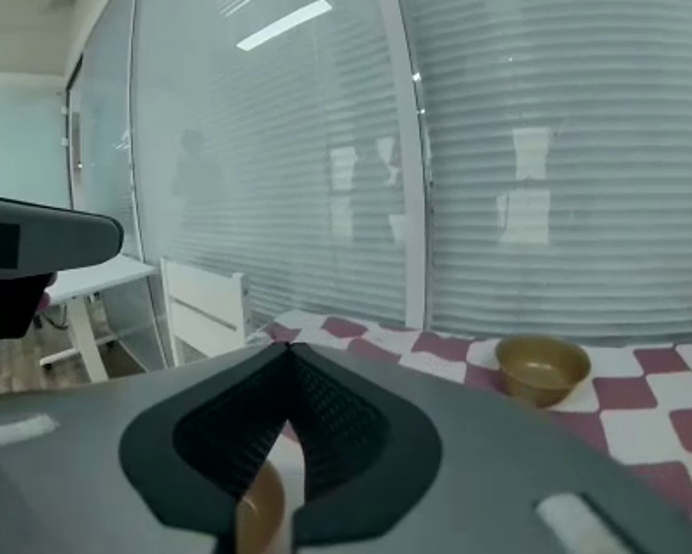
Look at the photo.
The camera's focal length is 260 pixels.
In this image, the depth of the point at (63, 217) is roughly 7.2 centimeters.
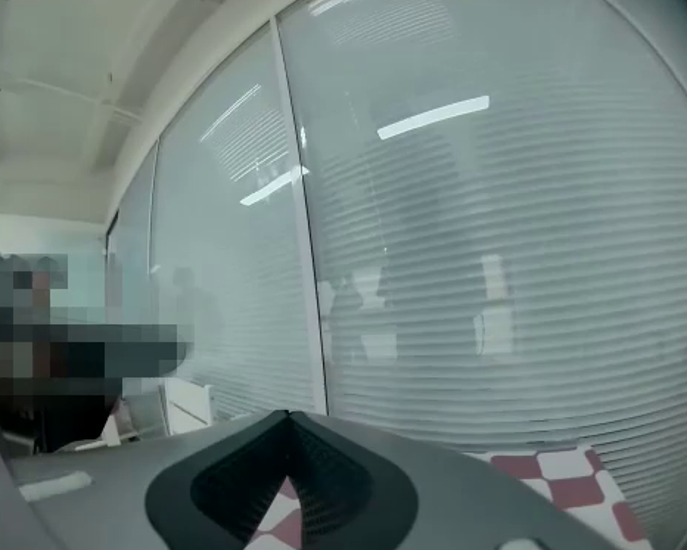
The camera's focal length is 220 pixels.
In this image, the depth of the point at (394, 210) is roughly 45.4 centimeters.
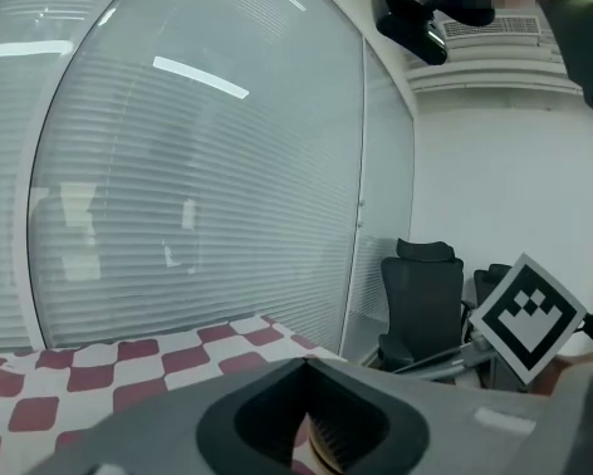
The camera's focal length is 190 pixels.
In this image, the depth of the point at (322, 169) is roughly 69.4 centimeters.
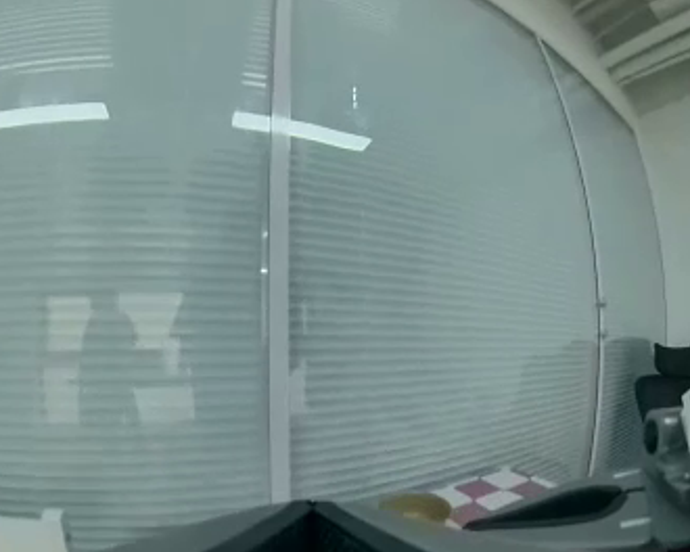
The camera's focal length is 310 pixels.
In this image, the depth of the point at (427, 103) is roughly 73.2 centimeters.
